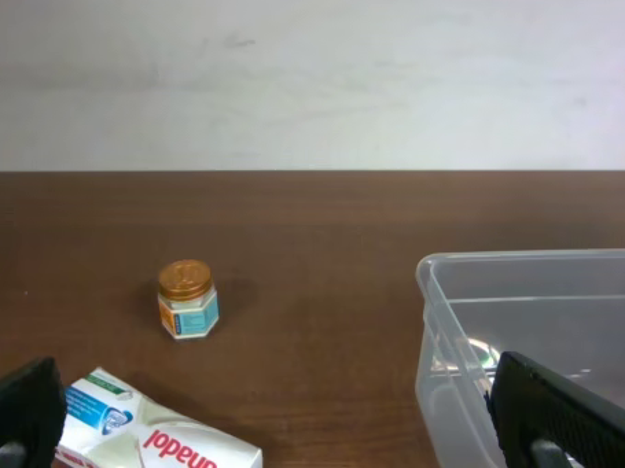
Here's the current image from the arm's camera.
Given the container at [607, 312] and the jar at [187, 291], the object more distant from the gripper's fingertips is the container.
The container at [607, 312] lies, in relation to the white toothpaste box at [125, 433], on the right side of it in the image.
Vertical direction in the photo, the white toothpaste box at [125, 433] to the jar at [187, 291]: up.
